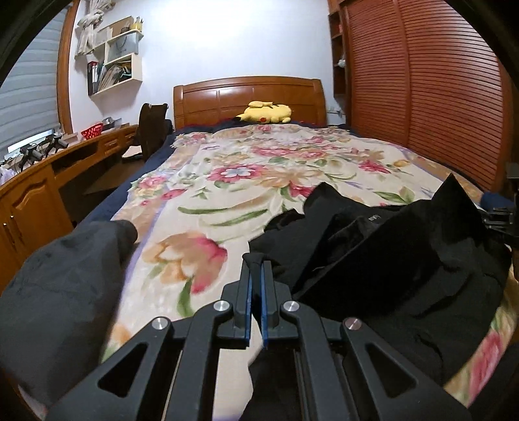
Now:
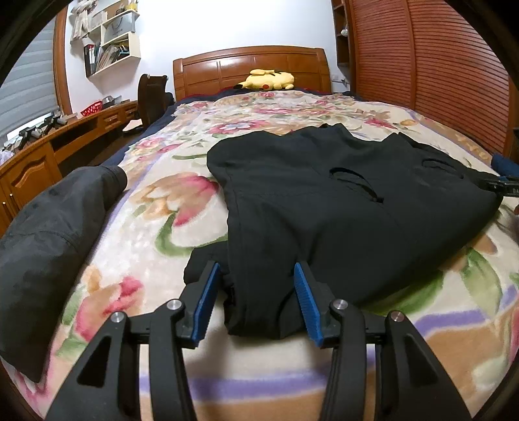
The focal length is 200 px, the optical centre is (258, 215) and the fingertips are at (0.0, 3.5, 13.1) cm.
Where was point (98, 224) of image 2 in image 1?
[118, 283]
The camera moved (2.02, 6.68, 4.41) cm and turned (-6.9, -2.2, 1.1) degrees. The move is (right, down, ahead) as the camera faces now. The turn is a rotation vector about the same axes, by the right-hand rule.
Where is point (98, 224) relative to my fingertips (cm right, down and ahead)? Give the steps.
Same point in image 1: (118, 283)
Lens distortion: too large to triangulate
Depth: about 21.7 cm
Right of the camera: about -22.7 cm
Down from the camera: about 1.3 cm
From the fingertips = (right, down, depth) - fingertips = (-22.7, 1.3, 21.7) - (0.0, 3.5, 13.1) = (-22.7, -2.2, 8.6) cm
Would the fingertips close on that exact spot? no
